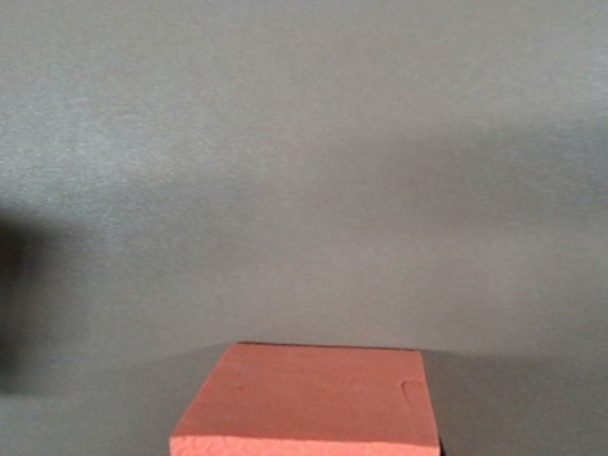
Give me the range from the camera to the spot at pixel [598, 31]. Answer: 16.0 centimetres
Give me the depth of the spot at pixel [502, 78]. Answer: 16.5 centimetres
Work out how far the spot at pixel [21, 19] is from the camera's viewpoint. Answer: 18.1 centimetres
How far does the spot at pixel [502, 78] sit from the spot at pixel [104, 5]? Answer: 11.9 centimetres
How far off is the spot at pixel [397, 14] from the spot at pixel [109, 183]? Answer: 10.1 centimetres
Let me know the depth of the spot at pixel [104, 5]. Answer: 17.7 centimetres
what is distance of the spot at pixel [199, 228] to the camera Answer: 18.1 centimetres
